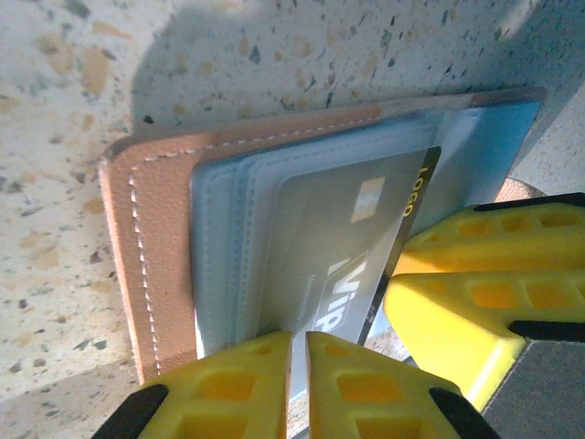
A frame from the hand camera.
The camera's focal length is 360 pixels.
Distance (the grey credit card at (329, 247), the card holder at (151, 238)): 42 millimetres
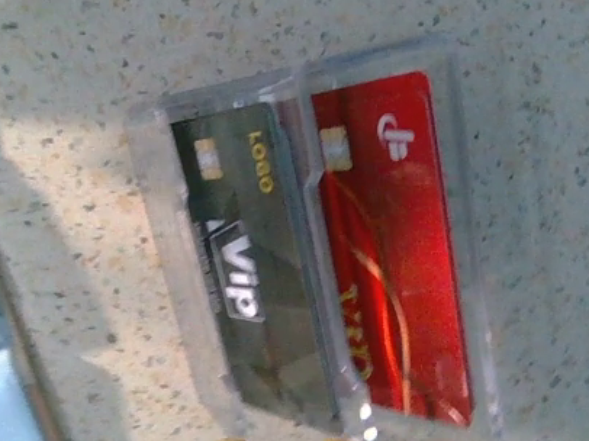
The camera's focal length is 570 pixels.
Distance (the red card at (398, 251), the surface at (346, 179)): 22 millimetres
